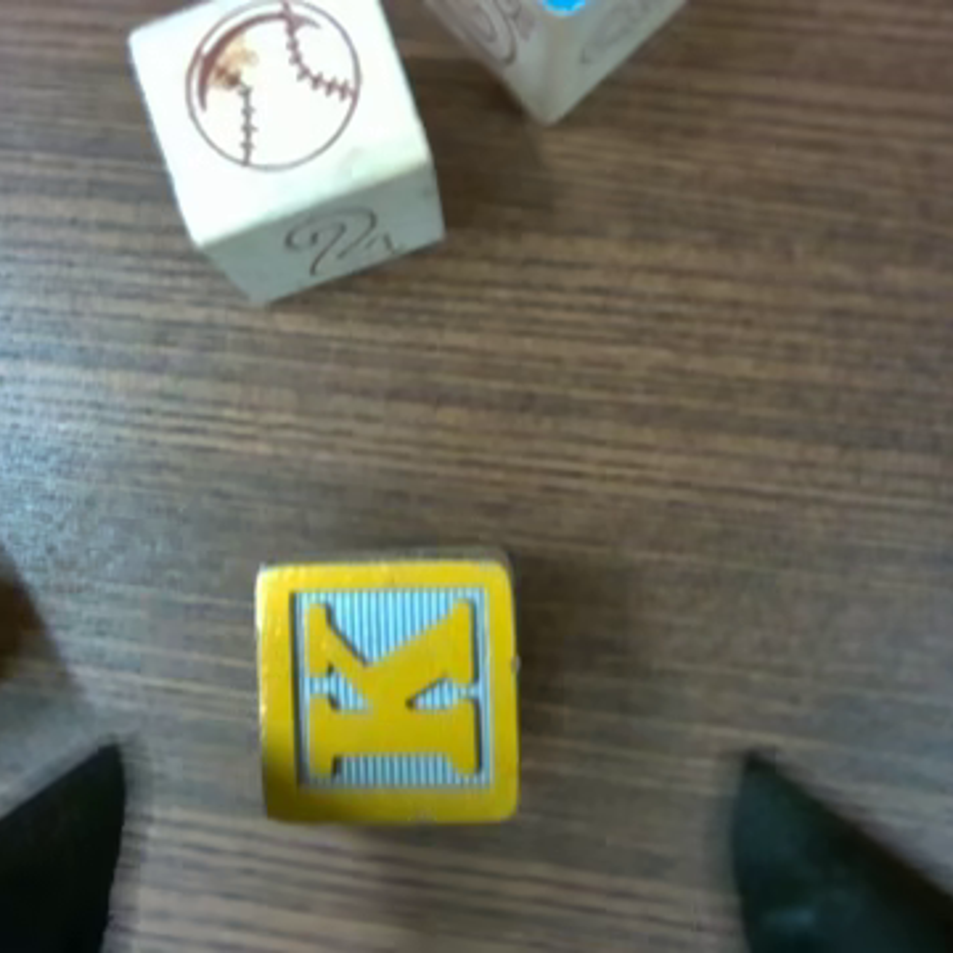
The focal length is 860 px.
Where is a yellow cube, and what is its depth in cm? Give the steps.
Location: (387, 631)
Edges: (385, 559), (392, 821)
Apparent size = sqrt((392 - 385)^2 + (821 - 559)^2) = 262 px
True size ≈ 3.0 cm
Depth = focal length * true size / apparent size = 860 * 3.0 / 262 = 9.8 cm
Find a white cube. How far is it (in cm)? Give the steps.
Location: (268, 75)
Edges: (170, 173), (409, 93)
Apparent size = sqrt((409 - 170)^2 + (173 - 93)^2) = 252 px
True size ≈ 3.0 cm
Depth = focal length * true size / apparent size = 860 * 3.0 / 252 = 10.2 cm
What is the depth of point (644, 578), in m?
0.127
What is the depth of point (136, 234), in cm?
13.4
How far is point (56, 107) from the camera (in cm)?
13.6
